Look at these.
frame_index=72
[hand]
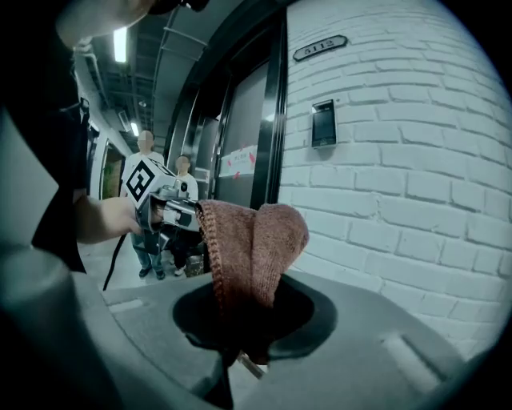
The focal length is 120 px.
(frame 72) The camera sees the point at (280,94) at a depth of 38.3 centimeters.
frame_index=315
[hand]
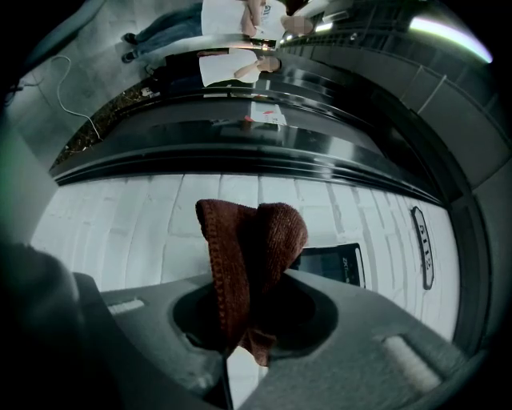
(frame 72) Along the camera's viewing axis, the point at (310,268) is 32.2 centimeters out.
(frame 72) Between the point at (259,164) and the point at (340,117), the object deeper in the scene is the point at (259,164).
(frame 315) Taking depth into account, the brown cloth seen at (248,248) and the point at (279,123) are 77.0 centimeters apart.
